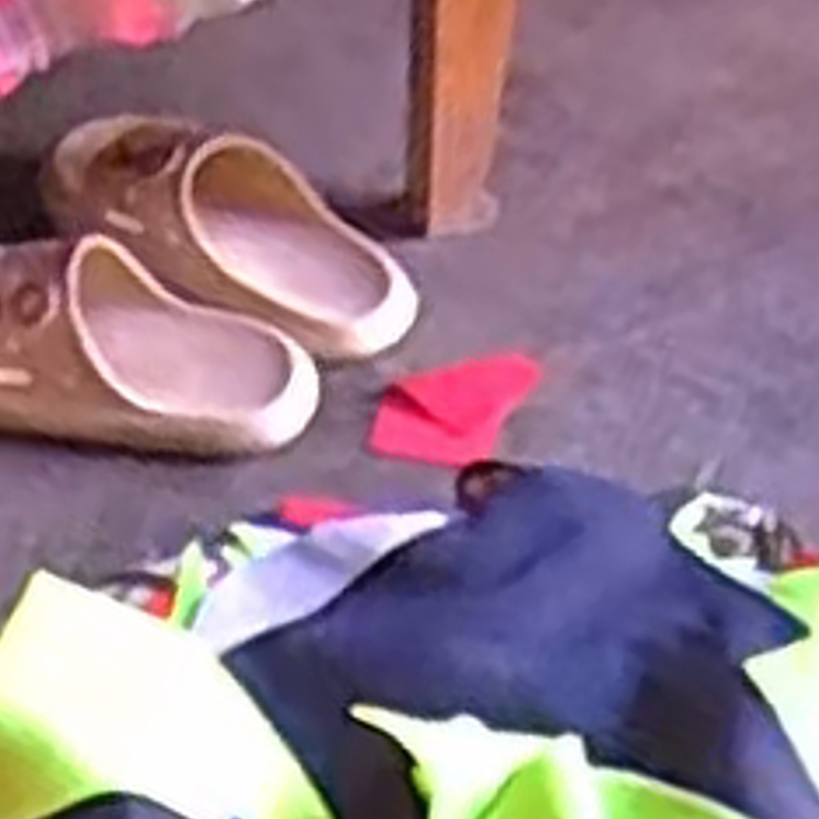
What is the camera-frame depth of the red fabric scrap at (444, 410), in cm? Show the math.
Edges: (369, 432), (538, 385)
Physical span across the line of sight ≈ 9.0 cm
Apparent span = √((538 − 369)² + (432 − 385)²) = 175 px
Focal length ≈ 2260 px
Depth = focal length × physical span / apparent span = 2260 × 9.0 / 175 = 116.2 cm
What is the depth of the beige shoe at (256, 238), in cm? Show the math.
Edges: (57, 142), (416, 322)
Physical span across the line of sight ≈ 21.4 cm
Apparent span = √((416 − 57)² + (322 − 142)²) = 402 px
Depth = focal length × physical span / apparent span = 2260 × 21.4 / 402 = 120.3 cm
